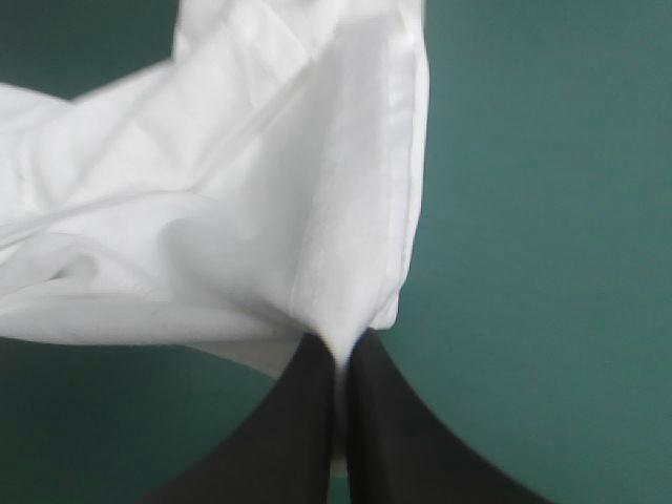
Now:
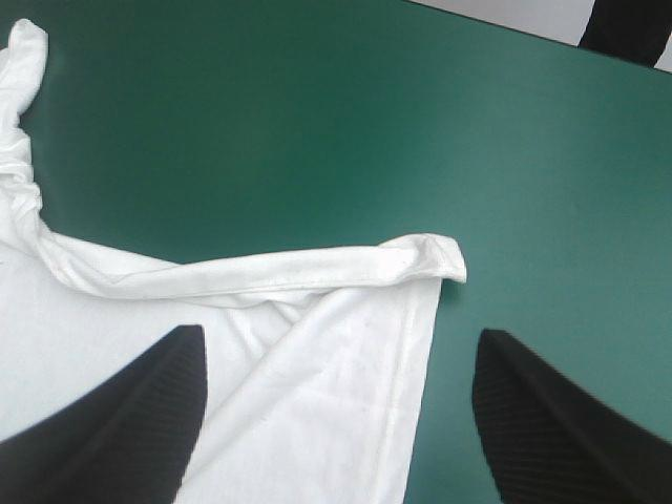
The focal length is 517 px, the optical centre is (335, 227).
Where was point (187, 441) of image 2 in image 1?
on the gripper
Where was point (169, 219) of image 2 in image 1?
out of view
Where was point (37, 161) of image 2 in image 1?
out of view
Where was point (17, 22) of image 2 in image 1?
out of view
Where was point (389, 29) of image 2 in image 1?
out of view
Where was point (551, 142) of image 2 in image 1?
out of view
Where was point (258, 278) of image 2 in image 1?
out of view
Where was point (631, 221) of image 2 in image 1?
out of view
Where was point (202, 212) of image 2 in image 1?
out of view
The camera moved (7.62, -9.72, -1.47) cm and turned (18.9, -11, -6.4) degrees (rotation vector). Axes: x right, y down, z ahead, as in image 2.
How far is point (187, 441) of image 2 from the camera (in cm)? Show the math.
Match in image 1: it moves with the camera, so can't triangulate
Depth by eye ≈ 10.9 cm
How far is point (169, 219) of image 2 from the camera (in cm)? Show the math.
Match in image 1: out of view, so can't triangulate
Depth by eye ≈ 40.6 cm
